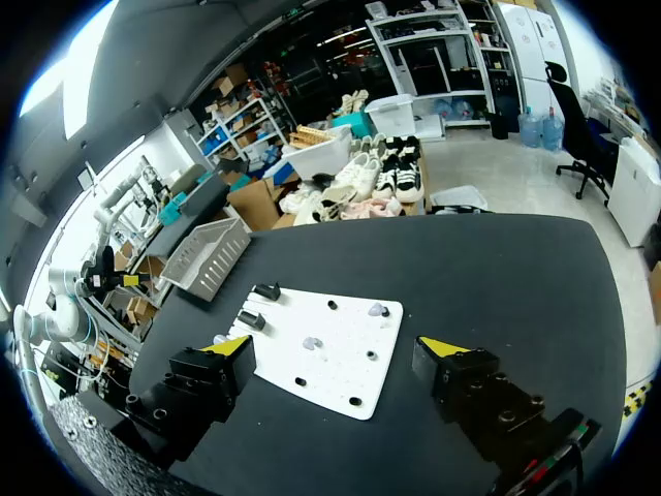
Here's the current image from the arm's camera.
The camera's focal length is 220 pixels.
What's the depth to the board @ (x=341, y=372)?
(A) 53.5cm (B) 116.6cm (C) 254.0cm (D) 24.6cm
D
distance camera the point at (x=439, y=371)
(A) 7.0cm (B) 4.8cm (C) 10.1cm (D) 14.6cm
A
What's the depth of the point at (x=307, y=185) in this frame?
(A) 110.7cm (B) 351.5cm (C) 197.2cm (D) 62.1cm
A
